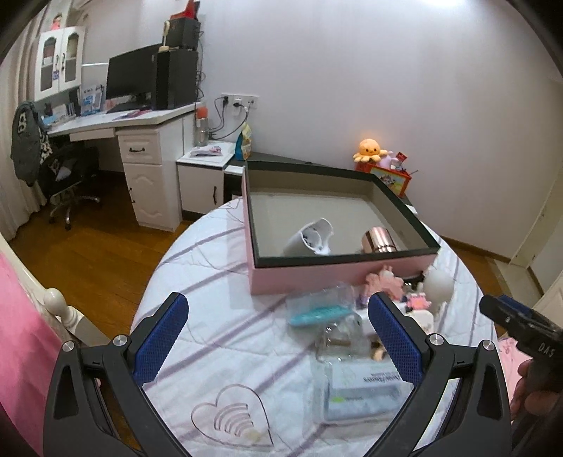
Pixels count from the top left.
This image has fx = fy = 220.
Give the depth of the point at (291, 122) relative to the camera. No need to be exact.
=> ~1.27 m
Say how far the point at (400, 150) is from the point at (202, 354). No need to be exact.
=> ~1.58 m
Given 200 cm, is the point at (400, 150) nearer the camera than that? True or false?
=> True
